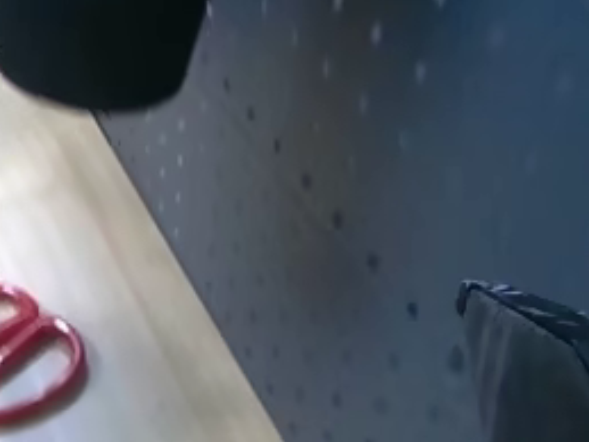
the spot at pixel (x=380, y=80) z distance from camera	30 centimetres
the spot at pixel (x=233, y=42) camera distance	39 centimetres
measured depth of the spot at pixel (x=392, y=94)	29 centimetres
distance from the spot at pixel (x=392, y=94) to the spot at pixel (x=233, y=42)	12 centimetres
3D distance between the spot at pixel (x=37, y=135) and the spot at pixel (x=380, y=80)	36 centimetres
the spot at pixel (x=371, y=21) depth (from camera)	29 centimetres
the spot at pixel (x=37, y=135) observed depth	59 centimetres
